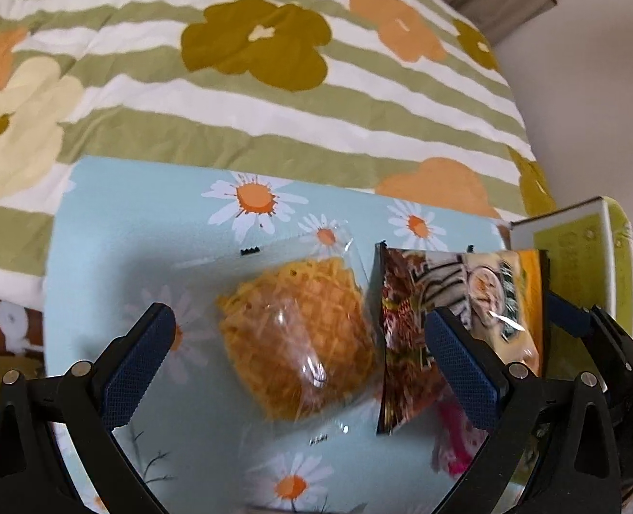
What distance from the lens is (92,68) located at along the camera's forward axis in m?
0.271

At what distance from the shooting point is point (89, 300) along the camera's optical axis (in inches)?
4.90

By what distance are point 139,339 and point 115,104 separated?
34.4 cm

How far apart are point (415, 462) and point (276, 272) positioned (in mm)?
204

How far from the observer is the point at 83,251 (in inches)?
4.96

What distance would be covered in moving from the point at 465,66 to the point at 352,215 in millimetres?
787

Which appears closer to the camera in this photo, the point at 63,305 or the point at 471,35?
the point at 63,305

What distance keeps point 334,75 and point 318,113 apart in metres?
0.101

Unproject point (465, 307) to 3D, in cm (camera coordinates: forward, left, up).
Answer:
(13.3, -7.4, -2.7)

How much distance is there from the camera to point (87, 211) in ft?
0.428

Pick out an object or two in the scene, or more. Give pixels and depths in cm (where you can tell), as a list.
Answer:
- clear-wrapped orange waffle snack [296,337]
- light-blue daisy tablecloth [133,227]: 14.2 cm

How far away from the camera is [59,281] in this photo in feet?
0.383

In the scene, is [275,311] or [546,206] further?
[546,206]

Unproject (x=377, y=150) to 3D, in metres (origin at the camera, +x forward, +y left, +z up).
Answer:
(0.452, -0.102, 0.171)

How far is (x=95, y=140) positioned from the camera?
251 millimetres

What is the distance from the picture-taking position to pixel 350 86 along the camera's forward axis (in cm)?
45.7

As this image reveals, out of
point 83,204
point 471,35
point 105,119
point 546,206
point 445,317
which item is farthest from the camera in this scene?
point 471,35

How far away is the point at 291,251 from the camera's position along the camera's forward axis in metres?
0.177
